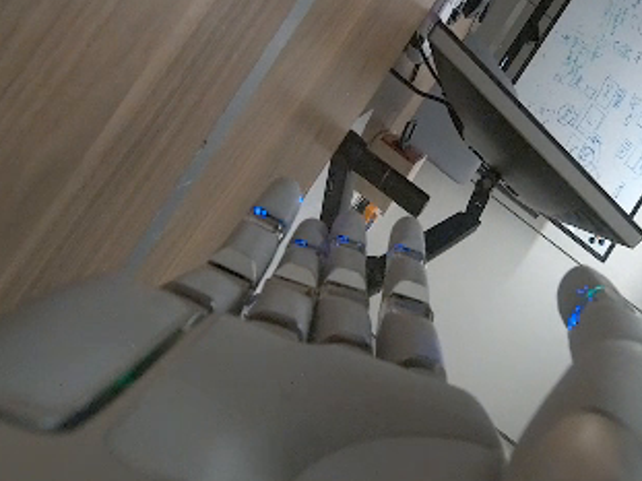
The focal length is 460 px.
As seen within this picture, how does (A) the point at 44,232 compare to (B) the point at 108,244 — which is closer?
(A) the point at 44,232

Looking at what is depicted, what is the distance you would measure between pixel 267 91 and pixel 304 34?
0.046 metres

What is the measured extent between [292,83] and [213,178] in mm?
89

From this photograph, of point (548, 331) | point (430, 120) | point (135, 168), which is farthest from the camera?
point (548, 331)

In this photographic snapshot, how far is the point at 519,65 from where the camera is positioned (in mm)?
1943

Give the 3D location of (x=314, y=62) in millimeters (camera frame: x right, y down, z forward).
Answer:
(-2, -131, 377)

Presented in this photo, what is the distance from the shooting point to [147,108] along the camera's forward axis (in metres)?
0.261

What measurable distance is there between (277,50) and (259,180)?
133 mm

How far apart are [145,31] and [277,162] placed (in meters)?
0.216

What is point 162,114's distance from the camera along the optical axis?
0.272m

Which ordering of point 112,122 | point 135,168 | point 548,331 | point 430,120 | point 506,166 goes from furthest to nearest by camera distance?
point 548,331 > point 430,120 > point 506,166 > point 135,168 > point 112,122

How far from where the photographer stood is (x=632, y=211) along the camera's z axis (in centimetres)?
176.0

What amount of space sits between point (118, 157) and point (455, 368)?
2.133 meters

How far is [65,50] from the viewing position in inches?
8.01

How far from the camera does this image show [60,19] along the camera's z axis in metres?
0.194

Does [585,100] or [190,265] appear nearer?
[190,265]

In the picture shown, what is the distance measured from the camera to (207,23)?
25.5cm

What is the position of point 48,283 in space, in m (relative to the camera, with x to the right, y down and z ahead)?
(-0.137, 0.021, 0.287)

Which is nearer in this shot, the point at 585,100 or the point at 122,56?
the point at 122,56

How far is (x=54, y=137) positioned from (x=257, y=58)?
127mm

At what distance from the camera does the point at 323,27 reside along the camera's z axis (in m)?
0.356

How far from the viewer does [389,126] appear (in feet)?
3.454

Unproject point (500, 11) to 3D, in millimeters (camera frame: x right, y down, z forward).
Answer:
(838, -999, 1997)
